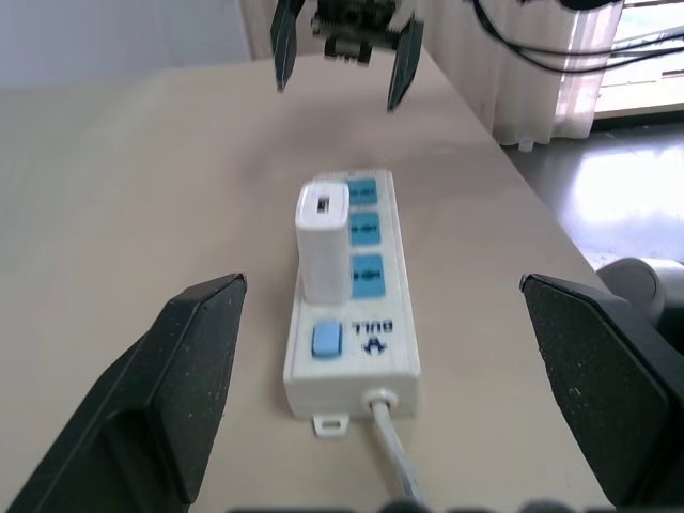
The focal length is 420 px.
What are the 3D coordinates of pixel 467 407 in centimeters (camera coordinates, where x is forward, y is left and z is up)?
(19.3, -5.8, -6.9)

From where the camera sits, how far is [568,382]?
7.9cm

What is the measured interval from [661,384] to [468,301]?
0.182 meters

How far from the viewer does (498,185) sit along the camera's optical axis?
0.331 metres

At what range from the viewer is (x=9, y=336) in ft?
0.852

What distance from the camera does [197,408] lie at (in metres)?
0.072

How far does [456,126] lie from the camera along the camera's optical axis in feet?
1.376

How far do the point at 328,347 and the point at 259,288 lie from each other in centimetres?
9.8

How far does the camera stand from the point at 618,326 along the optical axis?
7.1 centimetres

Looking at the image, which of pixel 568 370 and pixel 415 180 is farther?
pixel 415 180

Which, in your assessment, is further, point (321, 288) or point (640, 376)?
point (321, 288)

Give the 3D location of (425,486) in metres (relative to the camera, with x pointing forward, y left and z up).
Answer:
(0.169, -0.034, -0.093)

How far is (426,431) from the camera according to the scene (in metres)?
0.187

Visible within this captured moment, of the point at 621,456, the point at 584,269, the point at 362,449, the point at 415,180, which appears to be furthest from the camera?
the point at 415,180

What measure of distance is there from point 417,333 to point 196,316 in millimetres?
171

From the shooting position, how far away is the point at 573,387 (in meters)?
0.077

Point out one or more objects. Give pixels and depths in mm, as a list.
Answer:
- white charger (322,241): 182 mm

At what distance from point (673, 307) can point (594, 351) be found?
327mm
